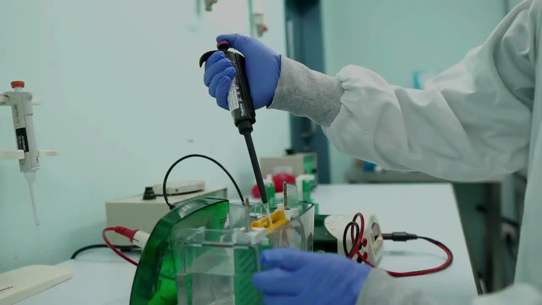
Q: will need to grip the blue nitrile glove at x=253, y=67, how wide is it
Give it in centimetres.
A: 10.7
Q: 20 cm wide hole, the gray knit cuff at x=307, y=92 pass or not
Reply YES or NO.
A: YES
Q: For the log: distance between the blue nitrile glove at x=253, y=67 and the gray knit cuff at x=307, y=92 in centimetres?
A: 8.8
